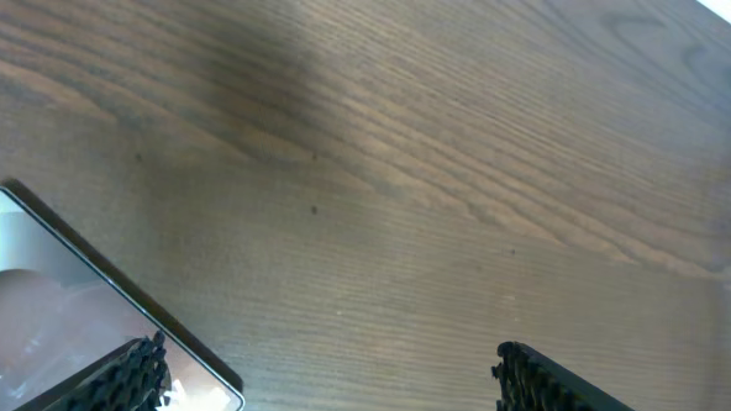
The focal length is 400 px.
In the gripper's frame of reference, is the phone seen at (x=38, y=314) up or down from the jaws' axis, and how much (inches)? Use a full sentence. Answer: In the tool frame, the vertical correction needed to align with the phone seen at (x=38, y=314) is 1.9in down.
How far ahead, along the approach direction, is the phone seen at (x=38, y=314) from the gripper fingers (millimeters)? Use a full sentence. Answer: The approach-axis offset between the TCP and the phone seen at (x=38, y=314) is 78mm.
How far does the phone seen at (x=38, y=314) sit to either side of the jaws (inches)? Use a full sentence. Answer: The off-center distance of the phone seen at (x=38, y=314) from the gripper centerline is 5.6in to the left.
